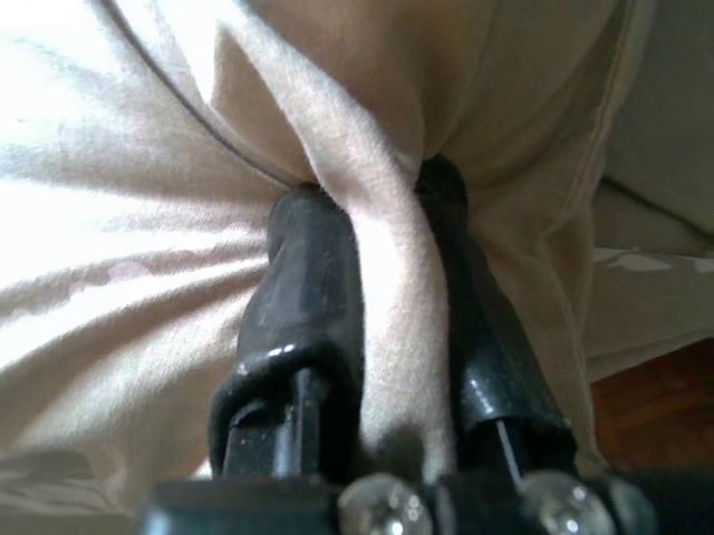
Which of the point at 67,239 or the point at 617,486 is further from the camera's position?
the point at 67,239

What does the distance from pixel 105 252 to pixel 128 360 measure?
2.3 centimetres

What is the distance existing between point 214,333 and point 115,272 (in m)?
0.024

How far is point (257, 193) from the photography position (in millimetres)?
85

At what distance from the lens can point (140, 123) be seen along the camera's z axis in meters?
0.083

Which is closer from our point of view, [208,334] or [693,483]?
[693,483]

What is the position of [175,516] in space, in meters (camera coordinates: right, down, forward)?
(-0.020, 0.028, 0.048)

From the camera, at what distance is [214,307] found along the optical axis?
90 mm

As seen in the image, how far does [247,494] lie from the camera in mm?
51

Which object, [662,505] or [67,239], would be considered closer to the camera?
[662,505]

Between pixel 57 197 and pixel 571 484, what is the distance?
10.2 cm

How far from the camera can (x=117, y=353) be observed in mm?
90

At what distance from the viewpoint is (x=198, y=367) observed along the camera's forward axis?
0.090 metres

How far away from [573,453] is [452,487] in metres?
0.024

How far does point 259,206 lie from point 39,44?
51mm

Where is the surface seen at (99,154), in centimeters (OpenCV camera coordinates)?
(-5.0, -2.1, 8.4)

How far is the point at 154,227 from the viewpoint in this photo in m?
0.088

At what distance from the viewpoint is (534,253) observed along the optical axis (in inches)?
4.01

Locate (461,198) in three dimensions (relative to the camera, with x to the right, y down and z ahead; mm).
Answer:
(18, -12, 80)

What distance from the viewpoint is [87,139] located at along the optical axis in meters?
0.084
